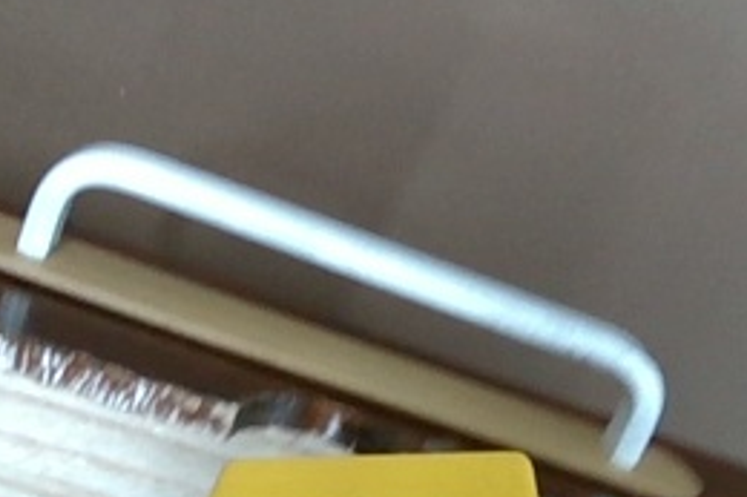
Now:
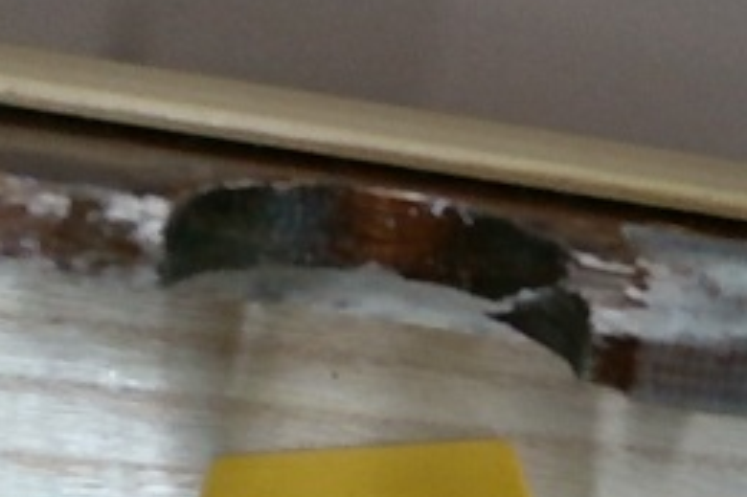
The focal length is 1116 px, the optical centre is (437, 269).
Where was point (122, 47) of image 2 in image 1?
hidden
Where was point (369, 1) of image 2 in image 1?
[346, 193]
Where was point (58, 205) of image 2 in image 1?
[194, 402]
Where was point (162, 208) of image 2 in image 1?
[234, 409]
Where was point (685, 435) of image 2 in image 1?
out of view
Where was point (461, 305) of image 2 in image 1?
[346, 460]
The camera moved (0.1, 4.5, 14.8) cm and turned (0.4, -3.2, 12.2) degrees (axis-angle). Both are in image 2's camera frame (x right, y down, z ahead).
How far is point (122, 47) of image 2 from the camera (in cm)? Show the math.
Same point in image 1: hidden, so can't triangulate
Estimated depth ≈ 27.2 cm
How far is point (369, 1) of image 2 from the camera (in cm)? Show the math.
Same point in image 1: (346, 193)
Lens distortion: small
With the camera's turn undone = (346, 193) rotated by (-0.4, 3.2, -12.2) degrees = (395, 215)
Parallax in y = 215 - 1 = 214 px
Pixels from centre = 215 - 269 = -54 px
Depth = (focal length · move down - pixels from centre · move ahead) / parallax = (1116 · 4.5 - (-54) · 14.8) / 214 = (5022 - (-799.2)) / 214 = 5821.2 / 214 = 27.2 cm
